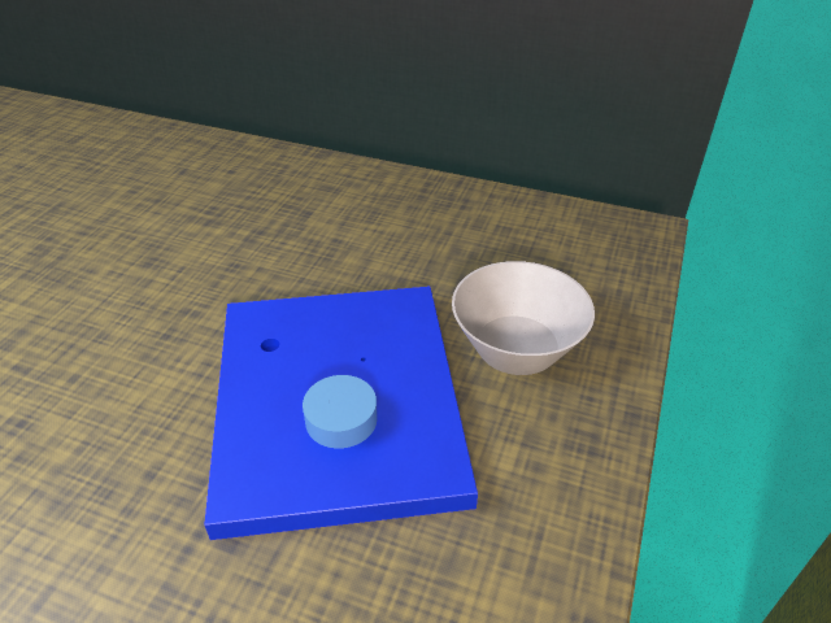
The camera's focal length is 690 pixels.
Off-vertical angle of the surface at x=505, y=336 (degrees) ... 90°
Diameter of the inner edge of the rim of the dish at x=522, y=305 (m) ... 0.10 m
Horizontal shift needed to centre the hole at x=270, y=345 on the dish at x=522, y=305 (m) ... 0.19 m
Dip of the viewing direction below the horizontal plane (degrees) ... 42°
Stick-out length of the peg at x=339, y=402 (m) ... 0.02 m
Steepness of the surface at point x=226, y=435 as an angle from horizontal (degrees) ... 0°
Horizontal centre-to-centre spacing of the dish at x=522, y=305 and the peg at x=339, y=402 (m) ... 0.16 m
